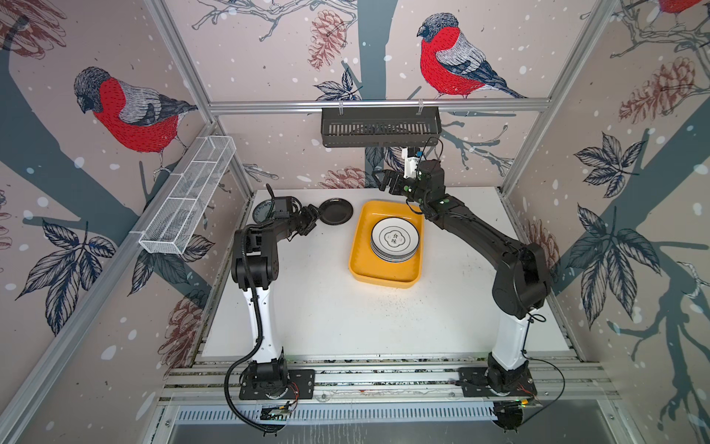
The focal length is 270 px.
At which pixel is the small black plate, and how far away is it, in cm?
(334, 211), 113.4 cm
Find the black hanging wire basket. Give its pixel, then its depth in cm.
(342, 126), 95.2 cm
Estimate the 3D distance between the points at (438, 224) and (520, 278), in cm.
22.6
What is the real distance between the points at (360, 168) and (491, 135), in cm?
54.8
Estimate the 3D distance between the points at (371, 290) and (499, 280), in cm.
48.4
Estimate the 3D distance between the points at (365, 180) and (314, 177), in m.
0.229
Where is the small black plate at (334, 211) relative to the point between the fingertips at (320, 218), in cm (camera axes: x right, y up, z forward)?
5.4, 2.7, 4.0
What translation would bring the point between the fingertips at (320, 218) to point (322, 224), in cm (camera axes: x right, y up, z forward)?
1.0, -2.7, 0.3
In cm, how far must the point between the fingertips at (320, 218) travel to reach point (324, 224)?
3.0
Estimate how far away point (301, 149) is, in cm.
111.2
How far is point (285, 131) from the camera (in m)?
1.031
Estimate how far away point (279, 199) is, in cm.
89.6
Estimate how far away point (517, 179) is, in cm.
118.4
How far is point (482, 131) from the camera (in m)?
1.056
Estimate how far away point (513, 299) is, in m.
0.507
